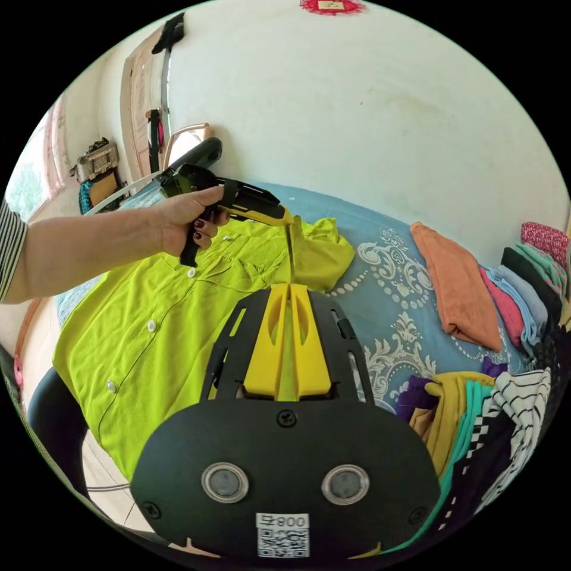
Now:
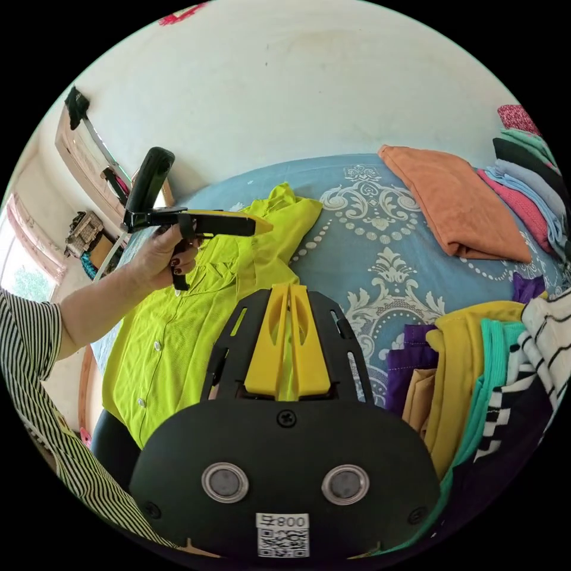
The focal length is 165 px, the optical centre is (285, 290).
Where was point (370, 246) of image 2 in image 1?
[393, 306]
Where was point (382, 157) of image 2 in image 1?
[413, 231]
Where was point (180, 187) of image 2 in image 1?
[216, 166]
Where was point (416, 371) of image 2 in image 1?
[416, 409]
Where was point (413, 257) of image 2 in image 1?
[421, 325]
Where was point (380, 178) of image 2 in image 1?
[407, 250]
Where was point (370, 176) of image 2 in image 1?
[400, 244]
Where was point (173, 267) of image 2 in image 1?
moved
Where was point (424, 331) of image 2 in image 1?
[424, 382]
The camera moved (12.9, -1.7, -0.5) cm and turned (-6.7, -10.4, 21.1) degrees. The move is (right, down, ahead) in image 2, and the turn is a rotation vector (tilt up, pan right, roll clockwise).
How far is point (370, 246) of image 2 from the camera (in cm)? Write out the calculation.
Same point in image 1: (393, 306)
Lens distortion: too large to triangulate
Estimated depth ~ 27.6 cm
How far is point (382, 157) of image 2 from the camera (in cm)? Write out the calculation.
Same point in image 1: (413, 231)
Lens distortion: too large to triangulate
Estimated depth ~ 38.7 cm
